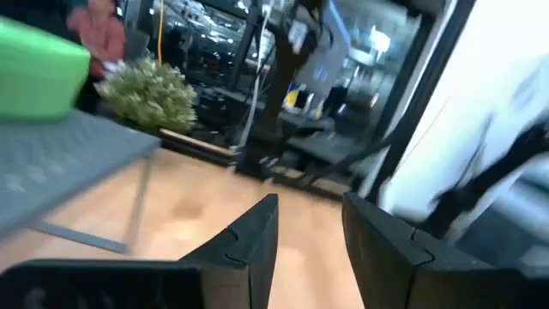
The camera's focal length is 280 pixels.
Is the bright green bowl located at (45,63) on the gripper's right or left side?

Left.

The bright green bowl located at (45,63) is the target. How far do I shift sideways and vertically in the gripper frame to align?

20.1 centimetres left, 5.2 centimetres up.

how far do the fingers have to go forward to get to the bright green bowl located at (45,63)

14.1 centimetres.

